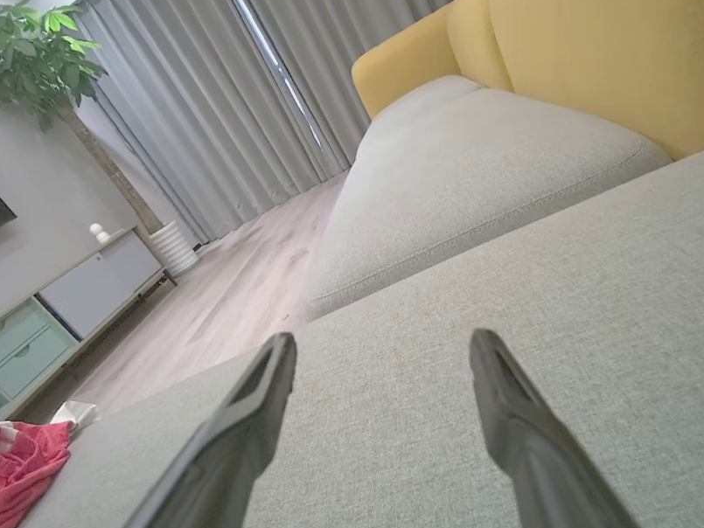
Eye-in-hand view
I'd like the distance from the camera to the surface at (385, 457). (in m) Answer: 0.231 m.
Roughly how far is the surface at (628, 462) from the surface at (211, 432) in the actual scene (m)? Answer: 0.176 m.
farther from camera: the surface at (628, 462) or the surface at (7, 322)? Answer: The surface at (7, 322).
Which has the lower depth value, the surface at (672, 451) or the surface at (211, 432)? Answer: The surface at (211, 432).
